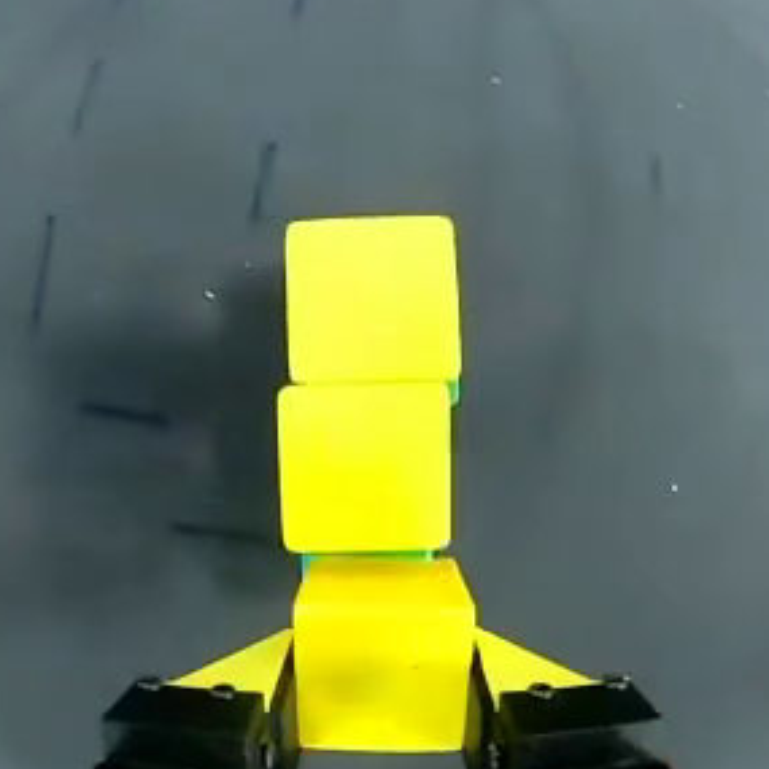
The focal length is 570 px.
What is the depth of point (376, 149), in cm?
18.4
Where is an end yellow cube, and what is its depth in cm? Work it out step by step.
Pixel: (362, 449)
Endpoints: (281, 468), (449, 468)
Size in pixels = 449 − 281 = 168 px
Physical size ≈ 2.9 cm
Depth = focal length × physical size / size in pixels = 570 × 2.9 / 168 = 9.8 cm
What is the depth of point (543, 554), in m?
0.190
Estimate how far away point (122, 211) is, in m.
0.184
